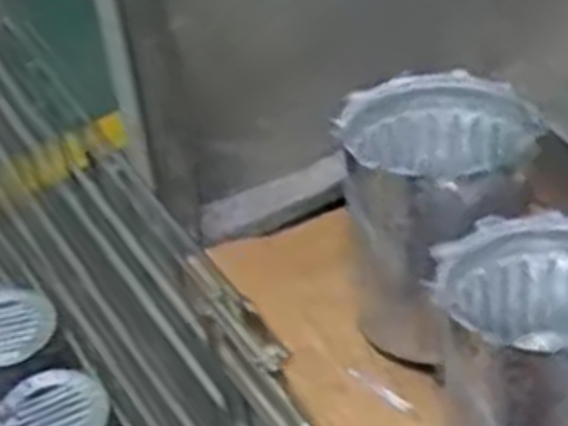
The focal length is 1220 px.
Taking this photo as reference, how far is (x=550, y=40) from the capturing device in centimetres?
80.4

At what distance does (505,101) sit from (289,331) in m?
0.162

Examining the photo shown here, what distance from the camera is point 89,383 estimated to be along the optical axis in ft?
3.211

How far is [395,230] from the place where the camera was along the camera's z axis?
57.2 centimetres

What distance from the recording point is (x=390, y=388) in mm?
613

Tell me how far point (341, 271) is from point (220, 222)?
0.109 metres

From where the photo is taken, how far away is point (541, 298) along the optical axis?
555mm

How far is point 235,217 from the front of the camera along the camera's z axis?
0.748 metres

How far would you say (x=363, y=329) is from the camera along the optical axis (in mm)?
626

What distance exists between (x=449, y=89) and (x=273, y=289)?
0.146 metres

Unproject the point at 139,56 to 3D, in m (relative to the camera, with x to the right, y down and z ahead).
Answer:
(-0.072, -0.078, 0.622)

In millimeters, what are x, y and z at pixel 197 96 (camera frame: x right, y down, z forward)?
(-46, -62, 661)

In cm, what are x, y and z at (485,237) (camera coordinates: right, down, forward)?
(8.9, 1.1, 53.5)

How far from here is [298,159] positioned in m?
0.748

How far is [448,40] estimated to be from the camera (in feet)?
2.498

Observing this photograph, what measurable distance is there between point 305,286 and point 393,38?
6.51 inches

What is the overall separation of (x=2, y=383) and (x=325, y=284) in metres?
0.425

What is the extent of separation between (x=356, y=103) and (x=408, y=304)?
0.102 meters
